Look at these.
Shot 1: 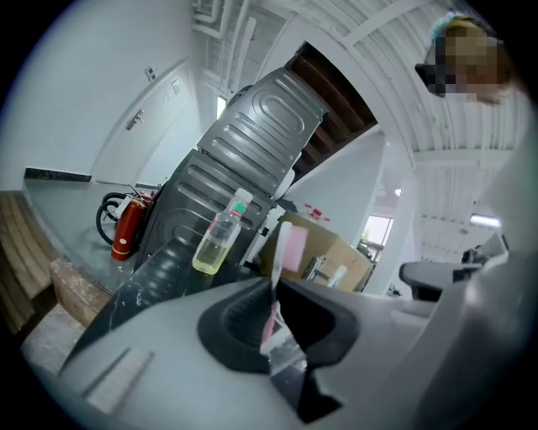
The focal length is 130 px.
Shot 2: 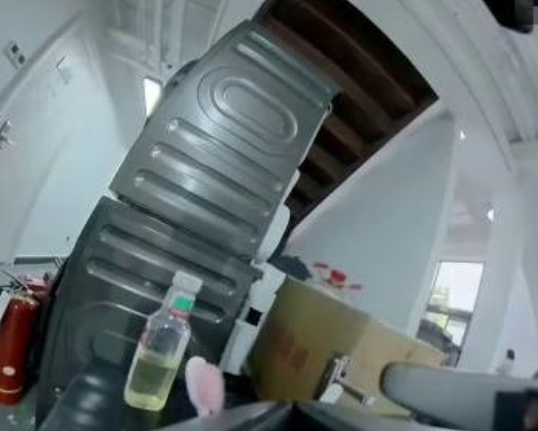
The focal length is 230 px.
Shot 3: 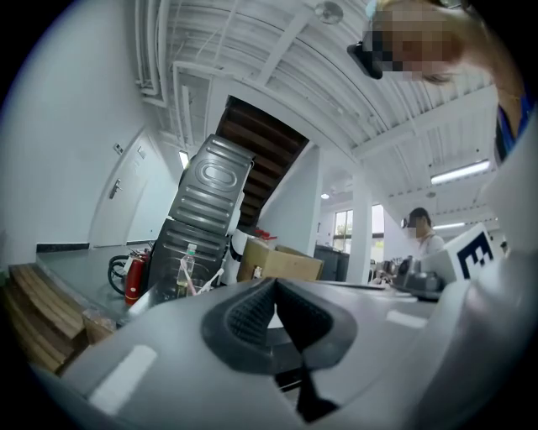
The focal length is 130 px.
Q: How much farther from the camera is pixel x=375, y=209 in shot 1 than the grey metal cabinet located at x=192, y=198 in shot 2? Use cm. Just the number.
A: 225.9
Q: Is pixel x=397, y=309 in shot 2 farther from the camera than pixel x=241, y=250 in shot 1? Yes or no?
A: Yes
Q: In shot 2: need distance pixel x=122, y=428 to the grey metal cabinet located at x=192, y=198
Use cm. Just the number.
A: 57.7
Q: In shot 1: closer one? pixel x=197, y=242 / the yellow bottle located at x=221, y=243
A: yellow bottle located at x=221, y=243
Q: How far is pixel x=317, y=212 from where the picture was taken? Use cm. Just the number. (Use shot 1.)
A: 84.6
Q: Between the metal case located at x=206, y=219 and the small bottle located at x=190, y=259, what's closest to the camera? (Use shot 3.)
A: small bottle
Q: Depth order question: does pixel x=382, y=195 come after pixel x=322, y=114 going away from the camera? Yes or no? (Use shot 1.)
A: Yes
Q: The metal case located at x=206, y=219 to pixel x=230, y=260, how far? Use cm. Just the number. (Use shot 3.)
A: 86.5
